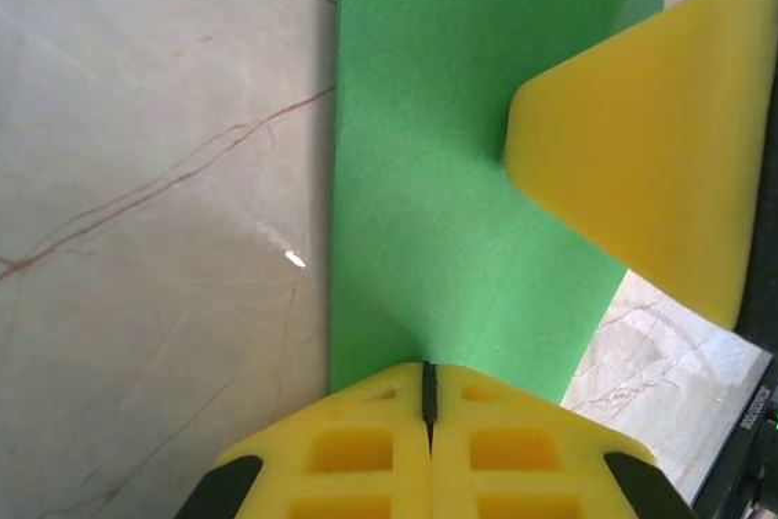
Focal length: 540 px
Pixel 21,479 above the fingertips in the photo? Nope.
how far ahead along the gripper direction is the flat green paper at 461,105 Roughly 14 millimetres.
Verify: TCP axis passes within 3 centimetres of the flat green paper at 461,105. Nope.
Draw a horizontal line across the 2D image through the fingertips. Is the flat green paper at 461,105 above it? Yep.
